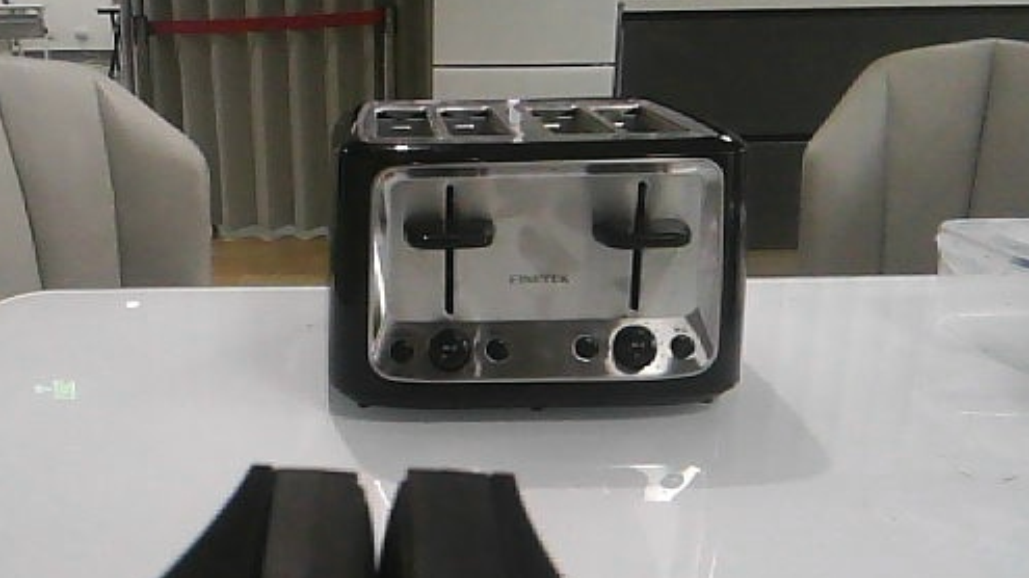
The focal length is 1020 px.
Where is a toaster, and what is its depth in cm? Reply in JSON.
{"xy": [539, 252], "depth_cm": 62.3}
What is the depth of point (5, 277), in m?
1.549
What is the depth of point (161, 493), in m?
0.565
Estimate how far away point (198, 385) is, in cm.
71.7
